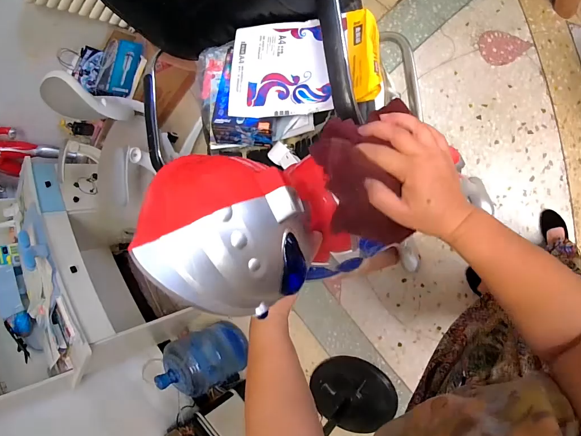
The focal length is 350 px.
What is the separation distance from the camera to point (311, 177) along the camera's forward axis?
386mm

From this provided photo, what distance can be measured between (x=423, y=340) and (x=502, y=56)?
1.064m

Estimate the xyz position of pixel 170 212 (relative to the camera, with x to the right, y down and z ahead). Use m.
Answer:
(-0.086, -0.004, 0.237)

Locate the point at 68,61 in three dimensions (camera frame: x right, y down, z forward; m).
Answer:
(-1.167, -0.749, 1.359)

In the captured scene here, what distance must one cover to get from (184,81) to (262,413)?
1.543 meters

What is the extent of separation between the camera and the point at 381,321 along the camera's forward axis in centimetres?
122.4

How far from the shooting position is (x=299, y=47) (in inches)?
30.07

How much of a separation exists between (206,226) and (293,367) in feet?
0.645

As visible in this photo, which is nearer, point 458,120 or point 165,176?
point 165,176

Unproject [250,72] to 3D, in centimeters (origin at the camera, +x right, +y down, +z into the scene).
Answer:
(-10.5, -34.1, 77.3)

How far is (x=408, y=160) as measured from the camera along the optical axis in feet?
1.028

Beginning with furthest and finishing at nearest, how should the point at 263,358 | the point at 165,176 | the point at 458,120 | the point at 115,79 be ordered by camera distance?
the point at 115,79 → the point at 458,120 → the point at 263,358 → the point at 165,176

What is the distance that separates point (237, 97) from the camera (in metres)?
0.773

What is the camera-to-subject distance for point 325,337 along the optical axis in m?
1.346

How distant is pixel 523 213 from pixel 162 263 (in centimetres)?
108.3

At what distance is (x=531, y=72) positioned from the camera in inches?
34.03

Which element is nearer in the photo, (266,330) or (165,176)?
(165,176)

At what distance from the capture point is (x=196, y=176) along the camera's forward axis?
26.1 centimetres

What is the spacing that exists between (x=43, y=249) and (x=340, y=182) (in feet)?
4.236

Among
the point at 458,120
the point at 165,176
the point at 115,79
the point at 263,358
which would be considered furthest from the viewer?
the point at 115,79

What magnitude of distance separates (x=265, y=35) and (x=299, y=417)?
79.6cm

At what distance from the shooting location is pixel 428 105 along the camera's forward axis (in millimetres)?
1064

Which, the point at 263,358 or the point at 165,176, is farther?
the point at 263,358
